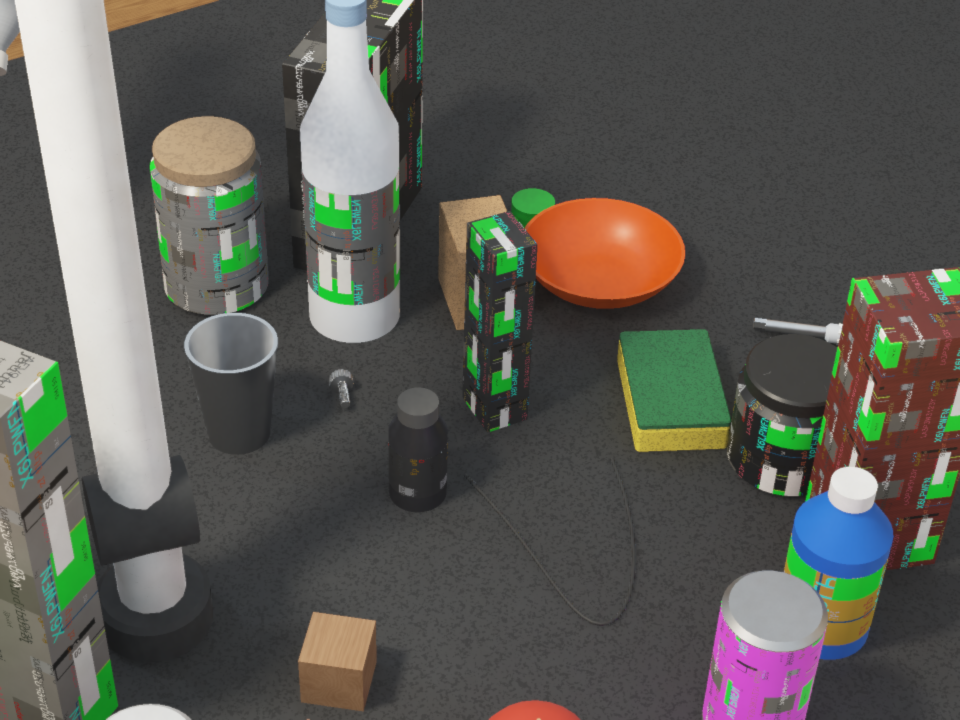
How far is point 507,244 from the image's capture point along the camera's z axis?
1281mm

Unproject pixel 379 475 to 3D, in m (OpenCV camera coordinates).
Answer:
(-0.076, 0.088, 1.348)

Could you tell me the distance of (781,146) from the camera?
1.70 metres

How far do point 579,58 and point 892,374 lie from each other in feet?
2.44

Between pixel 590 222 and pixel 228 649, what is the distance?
0.54m

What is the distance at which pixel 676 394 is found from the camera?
1.38 metres

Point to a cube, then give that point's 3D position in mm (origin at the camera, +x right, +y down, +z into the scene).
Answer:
(337,661), at (-93, 197, 1158)

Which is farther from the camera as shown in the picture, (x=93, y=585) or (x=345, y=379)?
(x=345, y=379)

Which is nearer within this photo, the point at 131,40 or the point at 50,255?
the point at 50,255

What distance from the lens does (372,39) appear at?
56.34 inches

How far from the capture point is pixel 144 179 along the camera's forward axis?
1629 mm

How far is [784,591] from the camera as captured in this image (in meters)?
1.11

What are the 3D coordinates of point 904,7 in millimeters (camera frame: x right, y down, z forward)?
(455, -378, 1901)

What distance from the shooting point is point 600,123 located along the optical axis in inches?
67.63

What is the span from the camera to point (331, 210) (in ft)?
4.52

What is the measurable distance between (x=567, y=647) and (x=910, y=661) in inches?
9.34

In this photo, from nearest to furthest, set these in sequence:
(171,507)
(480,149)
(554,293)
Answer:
(171,507) → (554,293) → (480,149)

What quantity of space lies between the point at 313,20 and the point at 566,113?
307mm

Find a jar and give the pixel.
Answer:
(780,412)
